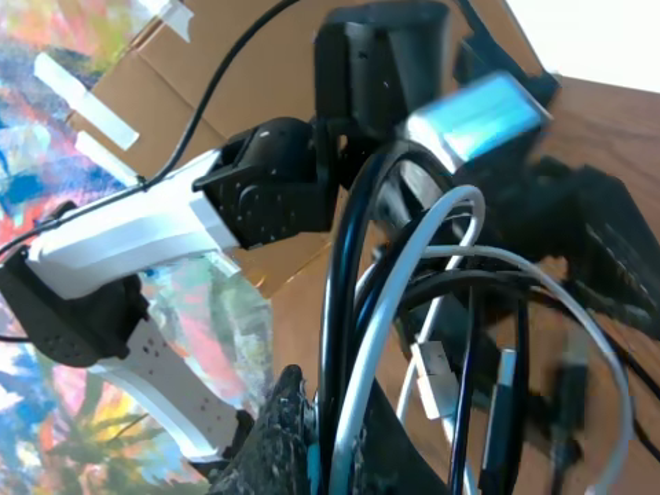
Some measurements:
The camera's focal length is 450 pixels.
Operator: In terms of distance from the camera, by what margin does pixel (x=575, y=211) exceed pixel (x=521, y=94) in inches?
Robot: 1.9 inches
Operator: In terms of distance from the camera, by what margin does pixel (x=211, y=248) exceed pixel (x=475, y=135) in inches?
Robot: 6.0 inches
Operator: In terms of distance from the camera, by what margin does pixel (x=171, y=403) exceed pixel (x=80, y=217) in inches?
Robot: 5.9 inches
